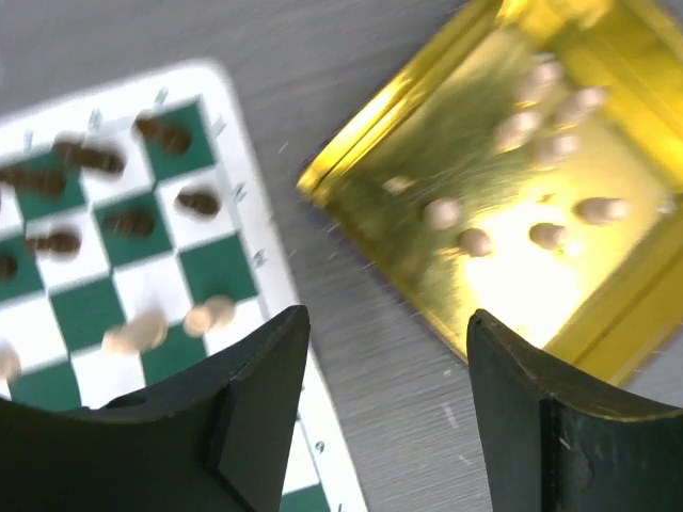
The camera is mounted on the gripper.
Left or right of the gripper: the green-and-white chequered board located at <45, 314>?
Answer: left
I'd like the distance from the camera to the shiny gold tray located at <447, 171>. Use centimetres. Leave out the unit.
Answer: 25
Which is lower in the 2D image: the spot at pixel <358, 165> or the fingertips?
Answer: the fingertips
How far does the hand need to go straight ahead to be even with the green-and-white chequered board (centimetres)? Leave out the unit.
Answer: 6
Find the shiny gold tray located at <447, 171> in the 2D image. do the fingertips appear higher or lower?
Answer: lower
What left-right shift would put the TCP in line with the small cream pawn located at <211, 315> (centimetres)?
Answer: left 9
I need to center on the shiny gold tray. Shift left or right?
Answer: right
